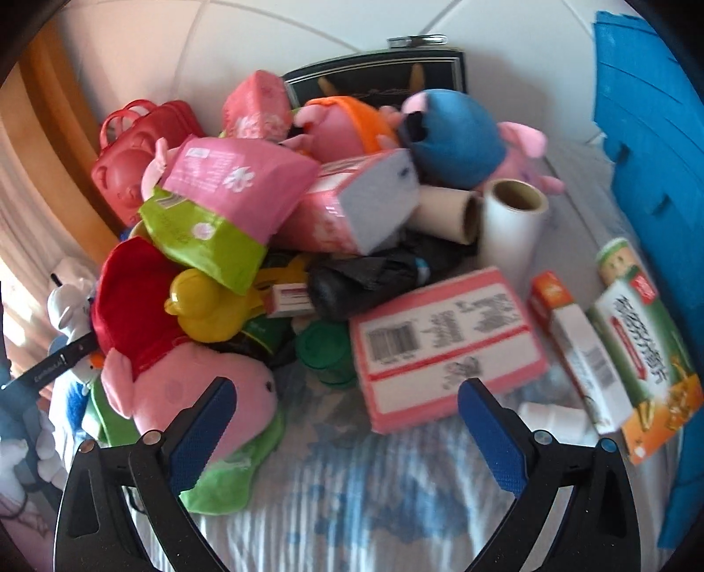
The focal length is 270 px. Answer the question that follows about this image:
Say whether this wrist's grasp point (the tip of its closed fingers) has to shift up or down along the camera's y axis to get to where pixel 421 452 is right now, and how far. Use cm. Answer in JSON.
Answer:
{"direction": "down", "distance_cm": 6.6}

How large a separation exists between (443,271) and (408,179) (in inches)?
2.99

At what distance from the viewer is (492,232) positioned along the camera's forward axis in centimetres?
16.2

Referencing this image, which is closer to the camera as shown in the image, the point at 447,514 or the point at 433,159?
the point at 447,514

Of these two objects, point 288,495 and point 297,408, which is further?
point 297,408

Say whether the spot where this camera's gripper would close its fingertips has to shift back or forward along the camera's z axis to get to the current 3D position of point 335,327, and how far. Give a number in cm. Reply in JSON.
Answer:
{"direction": "forward", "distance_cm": 5.0}

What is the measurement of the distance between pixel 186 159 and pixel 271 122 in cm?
9.3

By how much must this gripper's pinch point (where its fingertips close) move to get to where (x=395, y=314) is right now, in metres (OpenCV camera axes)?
(0.029, -0.027, 0.038)

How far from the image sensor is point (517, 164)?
0.639 ft

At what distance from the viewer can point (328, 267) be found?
0.517 feet

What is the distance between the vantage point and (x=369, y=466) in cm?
16.0

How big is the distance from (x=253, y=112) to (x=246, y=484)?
33.7cm

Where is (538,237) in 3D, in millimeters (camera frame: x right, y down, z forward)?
(129, -42, 146)

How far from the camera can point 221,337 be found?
0.168 meters

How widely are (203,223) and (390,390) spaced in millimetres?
152

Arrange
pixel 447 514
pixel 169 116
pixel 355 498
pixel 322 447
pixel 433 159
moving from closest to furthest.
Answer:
pixel 447 514 < pixel 355 498 < pixel 322 447 < pixel 433 159 < pixel 169 116

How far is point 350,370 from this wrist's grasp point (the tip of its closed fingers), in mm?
51

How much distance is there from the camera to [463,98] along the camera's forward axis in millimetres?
172

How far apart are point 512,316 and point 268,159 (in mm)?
181

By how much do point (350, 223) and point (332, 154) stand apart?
0.109m

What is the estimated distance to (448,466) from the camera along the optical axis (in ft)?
0.479

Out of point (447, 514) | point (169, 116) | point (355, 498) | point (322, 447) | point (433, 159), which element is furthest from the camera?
point (169, 116)

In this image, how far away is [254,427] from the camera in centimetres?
15.6

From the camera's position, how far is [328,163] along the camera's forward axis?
204 mm

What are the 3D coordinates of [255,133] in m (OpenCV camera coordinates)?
(-0.091, -0.165, 0.221)

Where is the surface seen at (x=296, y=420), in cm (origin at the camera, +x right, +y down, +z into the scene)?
(-3.9, 9.2, 19.1)
